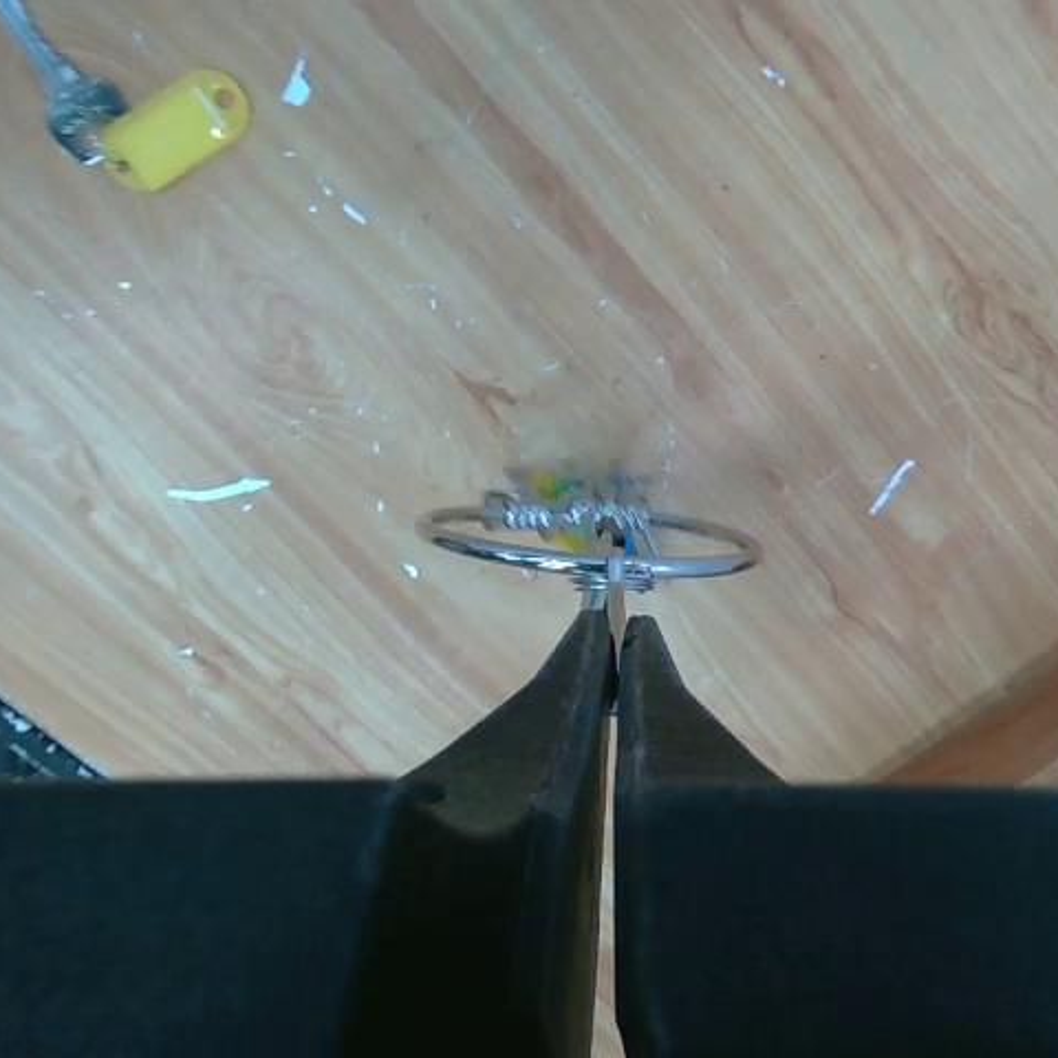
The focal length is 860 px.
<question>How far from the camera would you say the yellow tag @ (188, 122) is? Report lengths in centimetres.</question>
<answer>27.1 cm.</answer>
